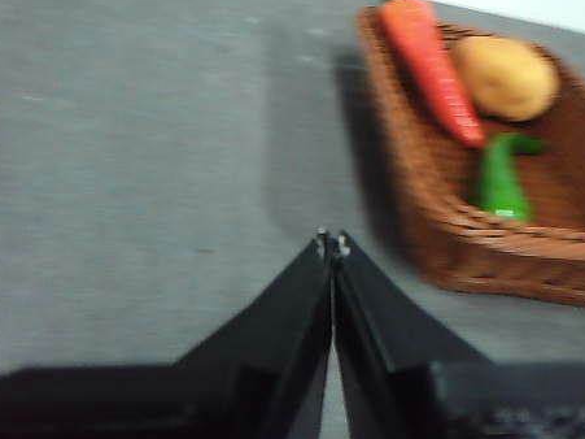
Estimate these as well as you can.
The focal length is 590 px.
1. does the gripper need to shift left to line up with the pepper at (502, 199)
no
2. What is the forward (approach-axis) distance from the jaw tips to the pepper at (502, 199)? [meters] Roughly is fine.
approx. 0.19 m
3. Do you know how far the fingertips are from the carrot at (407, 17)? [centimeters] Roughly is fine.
approx. 36 cm
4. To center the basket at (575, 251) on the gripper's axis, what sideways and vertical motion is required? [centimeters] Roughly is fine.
right by 11 cm, down by 8 cm
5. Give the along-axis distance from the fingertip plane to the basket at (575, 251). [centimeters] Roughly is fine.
approx. 12 cm
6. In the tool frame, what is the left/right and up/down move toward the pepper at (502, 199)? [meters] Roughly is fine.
right by 0.10 m, down by 0.08 m
